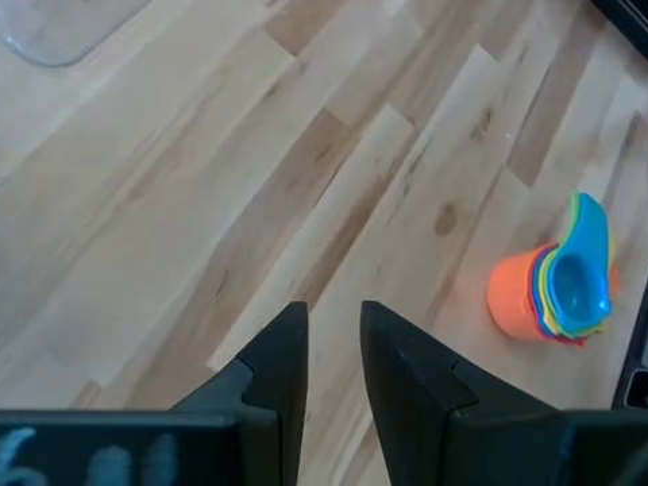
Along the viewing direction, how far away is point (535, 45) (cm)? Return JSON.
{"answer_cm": 51.9}
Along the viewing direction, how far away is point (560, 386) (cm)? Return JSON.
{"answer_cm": 42.6}
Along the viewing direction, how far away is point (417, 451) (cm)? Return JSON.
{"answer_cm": 7.1}
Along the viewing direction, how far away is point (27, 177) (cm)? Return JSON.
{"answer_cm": 27.6}
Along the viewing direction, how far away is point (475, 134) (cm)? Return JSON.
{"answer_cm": 45.0}
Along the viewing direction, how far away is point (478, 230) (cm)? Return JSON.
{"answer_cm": 42.5}
